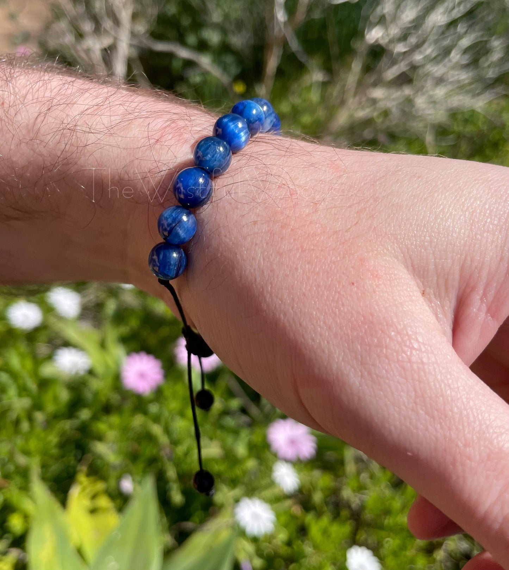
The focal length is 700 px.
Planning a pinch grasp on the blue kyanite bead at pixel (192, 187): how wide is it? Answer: In reality, the blue kyanite bead at pixel (192, 187) is 1.0 centimeters wide.
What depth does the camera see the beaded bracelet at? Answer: The camera is separated from the beaded bracelet by 17.9 centimeters.
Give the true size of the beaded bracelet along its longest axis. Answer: The estimate for the length of the beaded bracelet is 9.9 centimeters.
